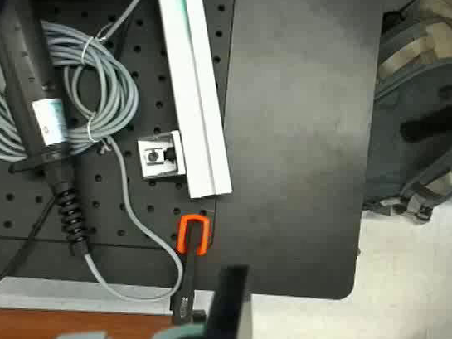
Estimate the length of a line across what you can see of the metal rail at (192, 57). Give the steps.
Real size ~ 3.8 cm
Edges: (168, 61), (211, 55)
Size in the image = sqrt((211 - 168)**2 + (61 - 55)**2) = 43 px
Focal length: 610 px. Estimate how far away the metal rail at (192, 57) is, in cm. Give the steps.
Distance = focal length * real size / size in the image = 610 * 3.8 / 43 = 53.9 cm
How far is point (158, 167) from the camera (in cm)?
54.6
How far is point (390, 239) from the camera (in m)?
1.43
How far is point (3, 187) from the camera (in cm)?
52.3
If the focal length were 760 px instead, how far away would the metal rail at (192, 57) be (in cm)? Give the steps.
Distance = focal length * real size / size in the image = 760 * 3.8 / 43 = 67.2 cm
